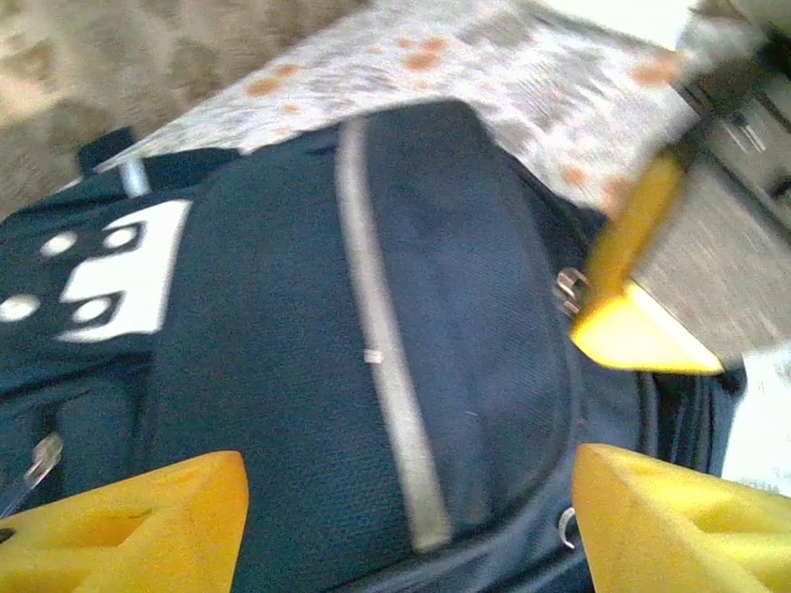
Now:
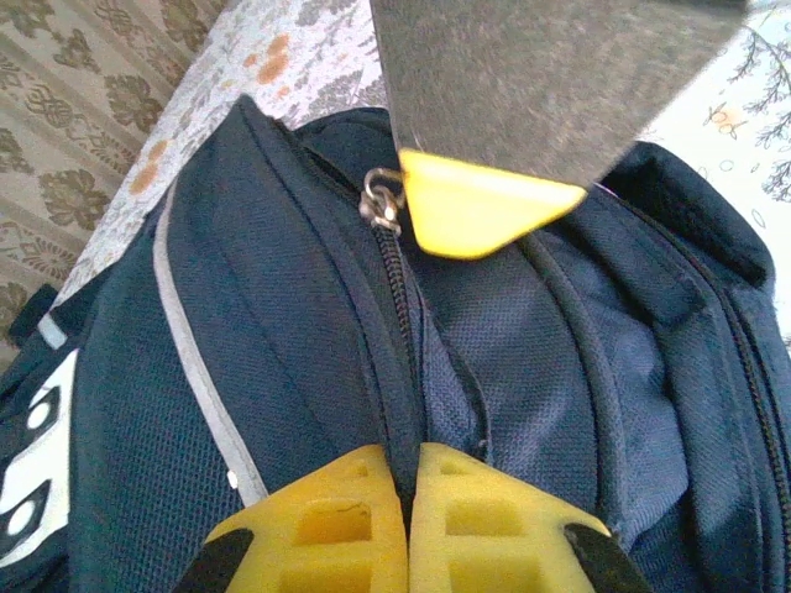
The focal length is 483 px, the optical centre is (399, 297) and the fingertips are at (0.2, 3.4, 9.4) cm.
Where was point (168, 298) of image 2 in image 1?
[356, 212]
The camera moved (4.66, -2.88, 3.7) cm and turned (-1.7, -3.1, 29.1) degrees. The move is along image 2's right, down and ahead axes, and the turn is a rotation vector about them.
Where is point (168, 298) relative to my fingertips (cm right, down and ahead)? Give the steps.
Match in image 1: (356, 212)
Lens distortion: small
Corrected for the turn = (356, 212) rotated by (1.7, 3.1, -29.1) degrees = (342, 223)
Disparity in x = 342 − 168 = 174 px
Pixels from centre = 342 − 399 = -57 px
Depth = (focal length × move right − pixels from centre × move ahead) / disparity = (483 × 4.66 − (-57) × 3.7) / 174 = (2250.78 − (-210.9)) / 174 = 2461.68 / 174 = 14.1 cm
Right of the camera = (x − centre x) × depth / focal length = (168 − 399) × 14.1 / 483 = -6.7 cm
Down from the camera = (y − centre y) × depth / focal length = (298 − 297) × 14.1 / 483 = 0.0 cm
Offset = (right, down, depth) − fingertips = (-6.7, 0.0, 14.1) − (0.2, 3.4, 9.4) = (-6.9, -3.4, 4.7) cm
Between the fingers? no
